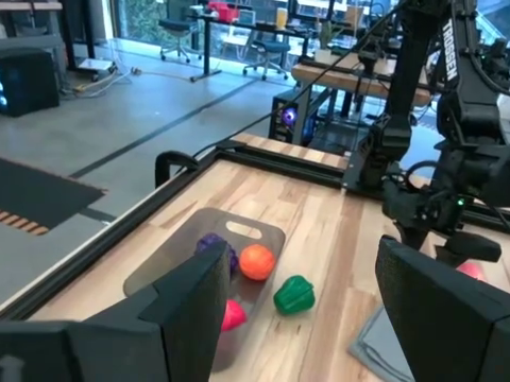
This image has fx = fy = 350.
jaw tip to the dark green toy pepper distance (inches):
14.1
